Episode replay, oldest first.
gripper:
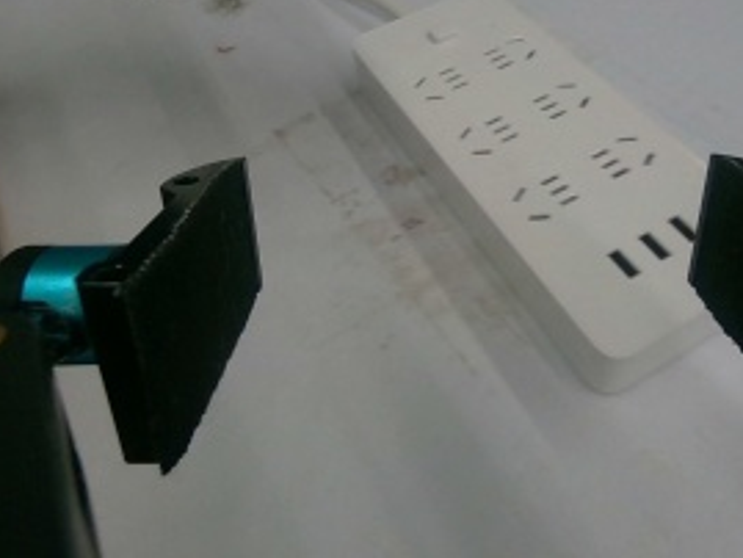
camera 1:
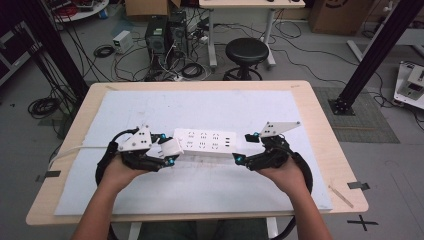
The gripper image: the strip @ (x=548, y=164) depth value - 0.246 m.
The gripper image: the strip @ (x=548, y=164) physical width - 0.089 m.
